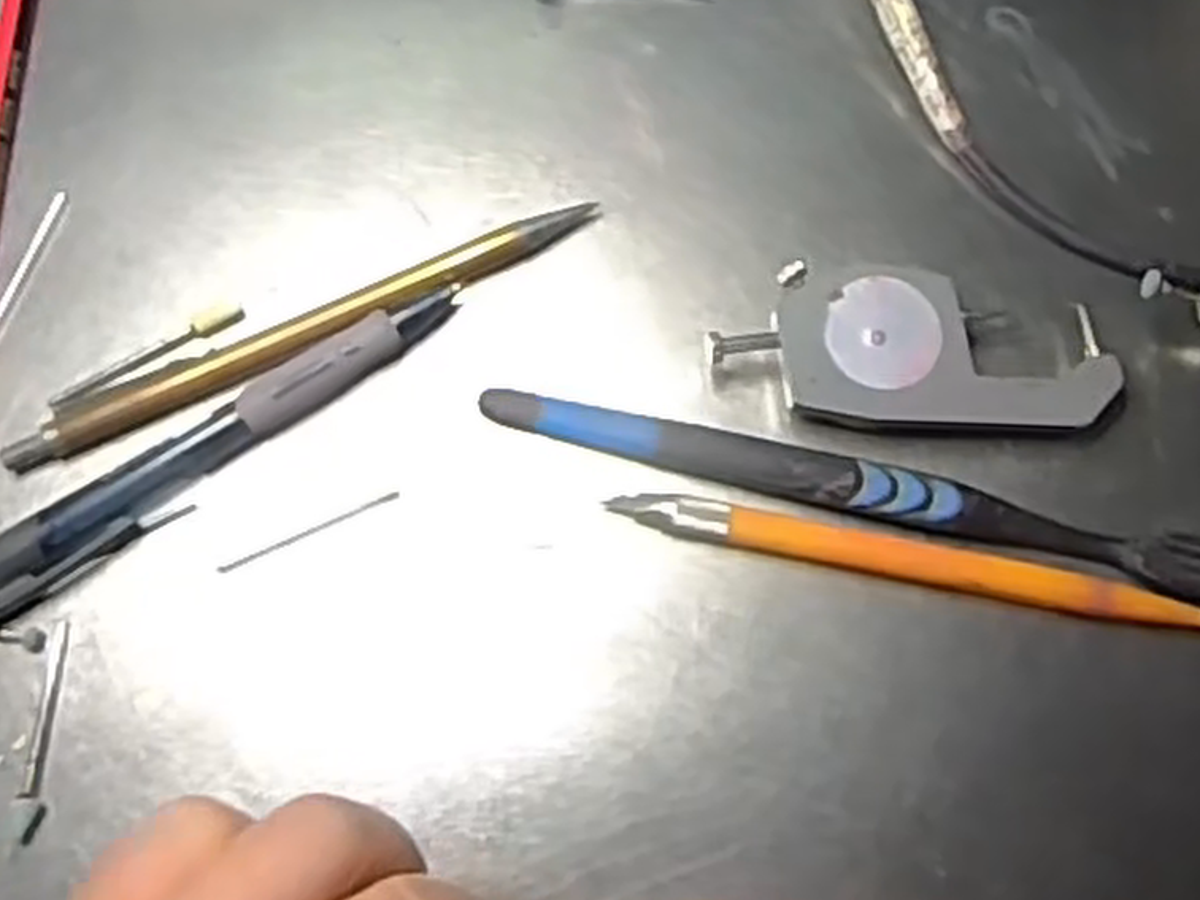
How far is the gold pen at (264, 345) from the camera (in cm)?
30.3
